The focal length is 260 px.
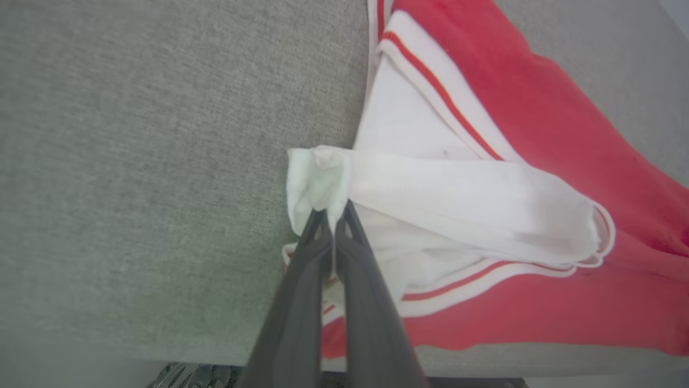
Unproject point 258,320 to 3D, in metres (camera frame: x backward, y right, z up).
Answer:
(-0.110, -0.036, -0.058)

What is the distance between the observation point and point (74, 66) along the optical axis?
0.289 ft

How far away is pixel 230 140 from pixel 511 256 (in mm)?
155

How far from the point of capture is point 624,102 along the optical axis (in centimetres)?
19.4

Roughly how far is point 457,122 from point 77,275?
0.570 feet

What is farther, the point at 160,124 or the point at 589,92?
the point at 589,92

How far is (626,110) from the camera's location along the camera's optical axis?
0.637ft

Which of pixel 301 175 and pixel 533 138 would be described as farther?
pixel 533 138

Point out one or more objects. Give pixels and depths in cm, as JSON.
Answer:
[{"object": "garment", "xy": [538, 135], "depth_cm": 16.0}]

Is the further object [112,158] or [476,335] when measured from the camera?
[476,335]

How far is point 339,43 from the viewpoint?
0.389 feet

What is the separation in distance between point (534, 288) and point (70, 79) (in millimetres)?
248

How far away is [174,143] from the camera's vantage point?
9.8 cm

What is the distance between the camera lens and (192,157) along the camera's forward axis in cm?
10.0

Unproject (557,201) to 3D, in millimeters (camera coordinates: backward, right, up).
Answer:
(-148, 123, -10)

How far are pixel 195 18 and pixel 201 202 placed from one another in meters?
0.072

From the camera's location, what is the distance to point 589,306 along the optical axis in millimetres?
175

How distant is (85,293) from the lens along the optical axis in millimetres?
89
